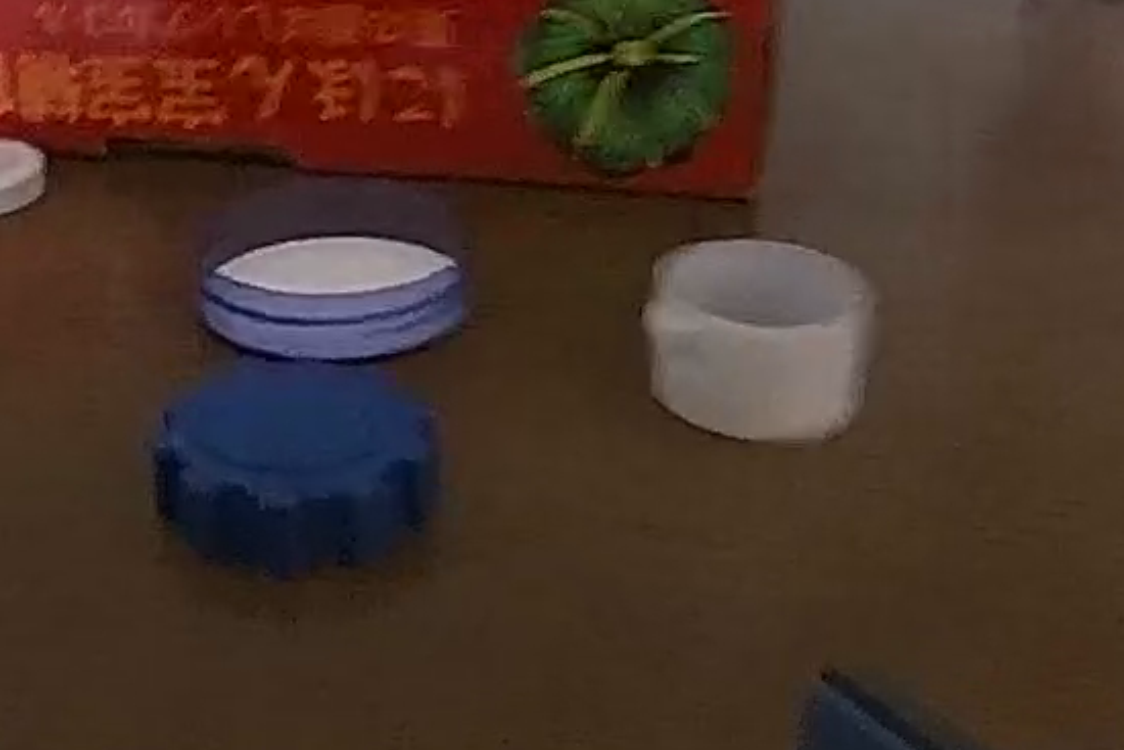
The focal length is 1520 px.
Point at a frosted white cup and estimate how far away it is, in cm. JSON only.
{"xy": [759, 338], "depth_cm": 29.3}
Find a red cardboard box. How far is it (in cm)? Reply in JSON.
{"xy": [244, 72], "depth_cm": 42.8}
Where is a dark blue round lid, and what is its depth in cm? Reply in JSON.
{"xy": [295, 466], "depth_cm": 27.0}
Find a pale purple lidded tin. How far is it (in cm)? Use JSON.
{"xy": [336, 293], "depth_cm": 34.5}
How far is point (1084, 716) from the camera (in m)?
0.223
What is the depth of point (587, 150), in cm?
41.6
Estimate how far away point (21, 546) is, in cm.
27.6
